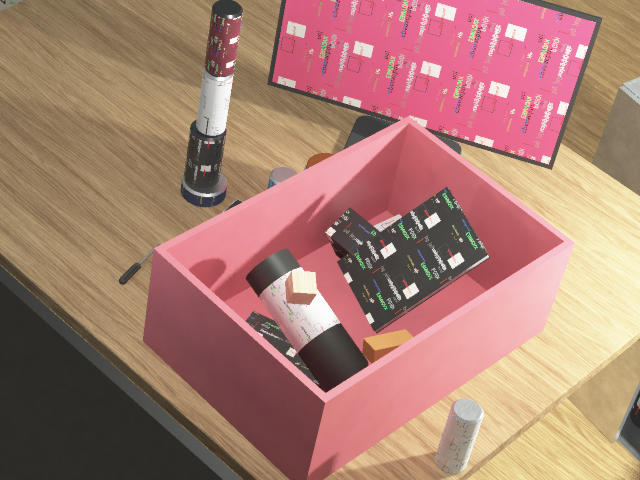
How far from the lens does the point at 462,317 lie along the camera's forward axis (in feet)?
8.627

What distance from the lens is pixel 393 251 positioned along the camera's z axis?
2.847m

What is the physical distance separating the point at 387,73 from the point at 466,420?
0.805m

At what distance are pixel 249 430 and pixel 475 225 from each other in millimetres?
597

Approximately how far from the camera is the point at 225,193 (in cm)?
304.7

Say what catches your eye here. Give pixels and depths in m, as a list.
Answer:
- screwdriver (134, 269): 2.874 m
- cube (300, 287): 2.658 m

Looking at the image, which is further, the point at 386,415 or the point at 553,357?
the point at 553,357

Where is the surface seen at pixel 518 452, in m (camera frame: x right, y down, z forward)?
(0.461, 0.494, 3.807)

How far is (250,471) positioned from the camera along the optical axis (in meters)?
2.608

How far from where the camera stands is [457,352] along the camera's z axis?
106.52 inches

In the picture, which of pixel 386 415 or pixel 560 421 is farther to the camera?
pixel 560 421

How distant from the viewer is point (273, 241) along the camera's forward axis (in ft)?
9.391

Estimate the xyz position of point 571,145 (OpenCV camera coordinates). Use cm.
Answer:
(71.7, -26.9, 466.8)

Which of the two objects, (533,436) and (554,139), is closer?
(554,139)

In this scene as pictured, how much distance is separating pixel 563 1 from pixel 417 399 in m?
2.759

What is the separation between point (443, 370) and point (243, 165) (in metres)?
0.660

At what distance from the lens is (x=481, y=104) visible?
10.146 feet

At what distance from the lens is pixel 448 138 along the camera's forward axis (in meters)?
3.166
